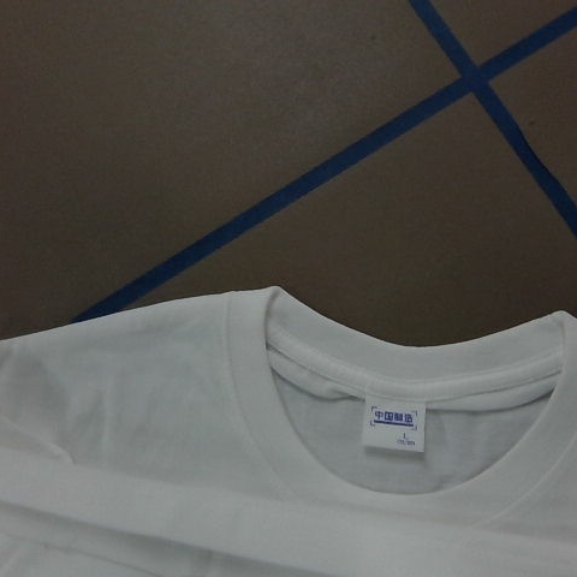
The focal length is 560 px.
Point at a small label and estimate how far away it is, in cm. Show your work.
Position in the image: (394, 427)
Edges: (363, 421), (423, 428)
Apparent size = sqrt((423 - 363)^2 + (428 - 421)^2) = 60 px
True size: about 3.0 cm
Distance from the camera = focal length * true size / apparent size = 560 * 3.0 / 60 = 28.0 cm
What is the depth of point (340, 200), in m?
0.298
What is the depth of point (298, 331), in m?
0.283
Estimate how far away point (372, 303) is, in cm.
28.9
